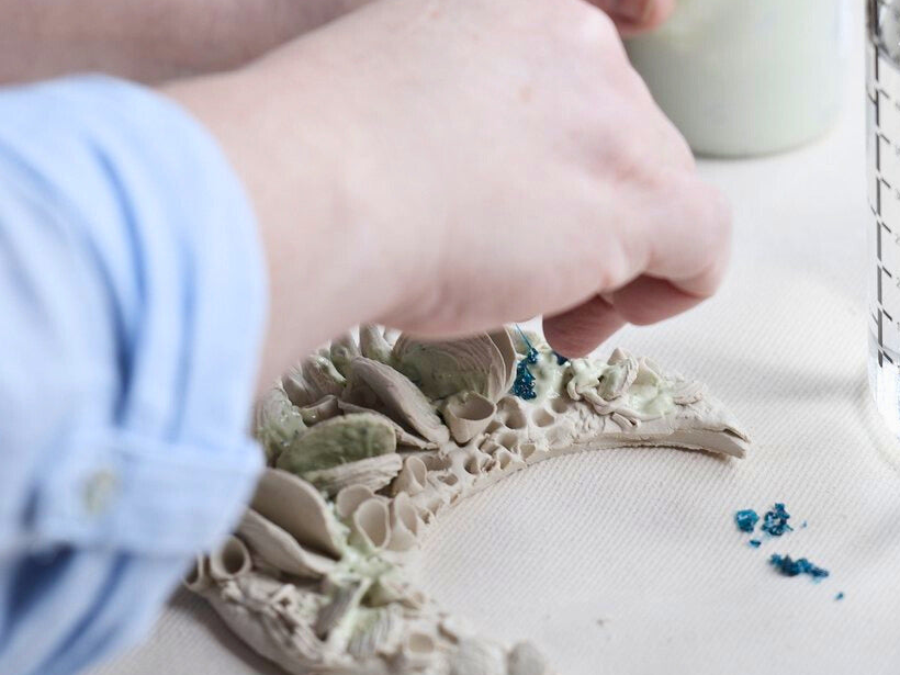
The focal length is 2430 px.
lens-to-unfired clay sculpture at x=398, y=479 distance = 48.5 centimeters.
